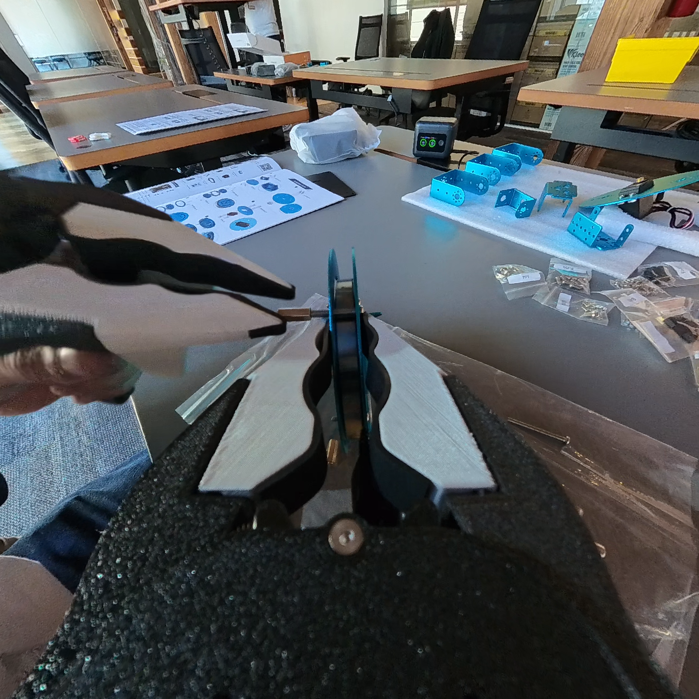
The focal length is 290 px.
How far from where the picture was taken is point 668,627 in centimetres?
13.6

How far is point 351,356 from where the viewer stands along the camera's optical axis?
4.84 inches

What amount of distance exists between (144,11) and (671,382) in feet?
26.80

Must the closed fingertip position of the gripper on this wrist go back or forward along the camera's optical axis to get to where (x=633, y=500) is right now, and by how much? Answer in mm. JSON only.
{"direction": "forward", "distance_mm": 19}

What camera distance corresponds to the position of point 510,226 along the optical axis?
1.275ft

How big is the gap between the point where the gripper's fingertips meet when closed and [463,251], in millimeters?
273

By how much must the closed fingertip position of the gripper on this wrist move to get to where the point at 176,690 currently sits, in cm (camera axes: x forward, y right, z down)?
(-11.6, -2.1, 5.8)

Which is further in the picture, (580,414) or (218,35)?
(218,35)

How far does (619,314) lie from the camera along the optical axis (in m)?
0.27

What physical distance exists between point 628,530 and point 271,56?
3590 millimetres

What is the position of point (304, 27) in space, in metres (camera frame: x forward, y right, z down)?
(4.867, -0.740, -5.350)

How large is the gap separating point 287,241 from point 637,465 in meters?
0.41

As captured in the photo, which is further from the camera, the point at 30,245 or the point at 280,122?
the point at 280,122

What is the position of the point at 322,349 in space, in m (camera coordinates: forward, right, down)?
(0.113, -0.010, 0.000)

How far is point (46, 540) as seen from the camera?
1.052 ft

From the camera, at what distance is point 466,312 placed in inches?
11.33

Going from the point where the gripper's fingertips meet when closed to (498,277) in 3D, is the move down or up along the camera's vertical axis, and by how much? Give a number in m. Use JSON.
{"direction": "up", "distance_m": 0.064}

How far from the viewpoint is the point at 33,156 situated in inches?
146.67

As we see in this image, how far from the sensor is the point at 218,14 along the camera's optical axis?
9.806ft

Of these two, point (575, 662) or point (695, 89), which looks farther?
point (695, 89)

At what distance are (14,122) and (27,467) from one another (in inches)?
285.14

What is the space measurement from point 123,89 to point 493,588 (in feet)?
8.58

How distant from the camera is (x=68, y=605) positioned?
10.13 inches

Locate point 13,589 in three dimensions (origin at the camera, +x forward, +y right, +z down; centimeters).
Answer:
(23.3, -26.7, 19.1)

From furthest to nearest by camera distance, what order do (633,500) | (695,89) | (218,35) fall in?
(218,35)
(695,89)
(633,500)

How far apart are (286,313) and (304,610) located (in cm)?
10.4

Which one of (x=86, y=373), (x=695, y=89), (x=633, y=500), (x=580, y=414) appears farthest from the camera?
(x=695, y=89)
